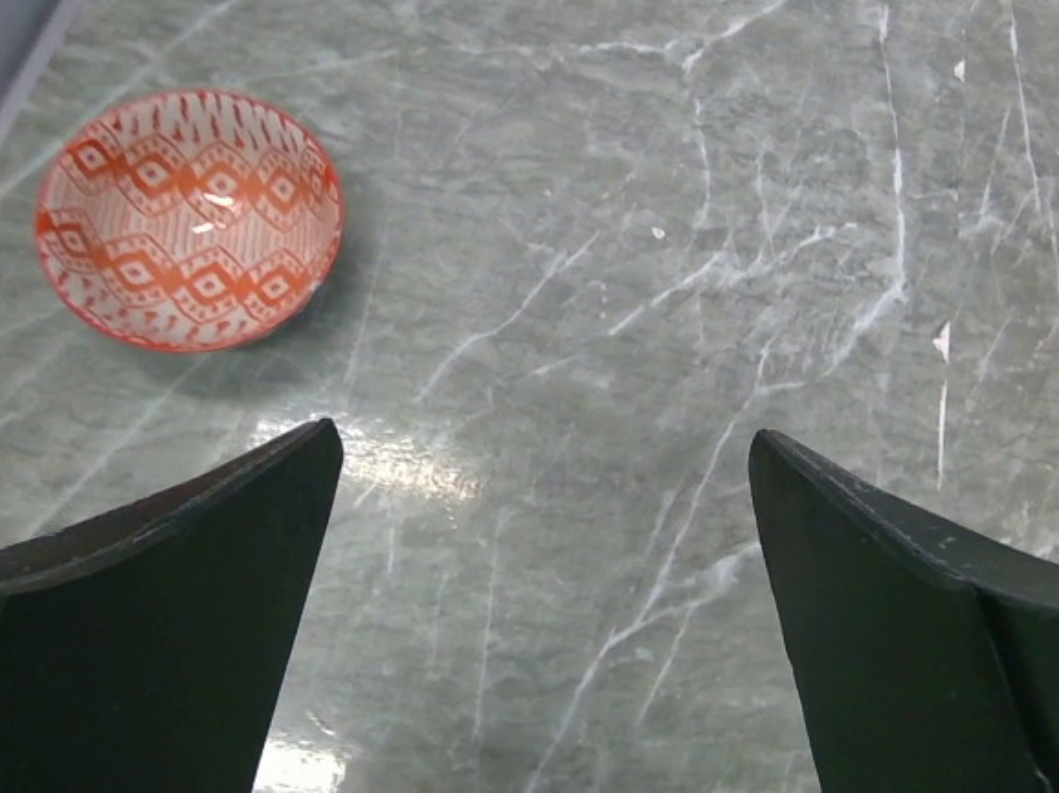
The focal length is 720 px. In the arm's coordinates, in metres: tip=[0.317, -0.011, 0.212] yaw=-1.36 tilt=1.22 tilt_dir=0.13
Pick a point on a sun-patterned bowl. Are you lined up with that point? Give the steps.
Sun-patterned bowl: pixel (191, 213)
Going straight down, the gripper lands at: (469, 529)
Error right in the picture ≈ -0.139 m
Error up in the picture ≈ 0.138 m
Picture right, in the arm's axes = (cos(yaw), sin(yaw)) = (cos(-1.36), sin(-1.36)) = (0.209, -0.978)
Picture up, in the arm's axes = (-sin(yaw), cos(yaw)) = (0.978, 0.209)
Move = error right · picture right + error up · picture up = -0.139 · (0.209, -0.978) + 0.138 · (0.978, 0.209) = (0.106, 0.165) m
New position = tip + move = (0.317, -0.011) + (0.106, 0.165) = (0.423, 0.154) m
Distance to move = √(0.106² + 0.165²) = 0.196 m
Lined up (within 0.02 m)? 0.196 ≥ 0.02, so no
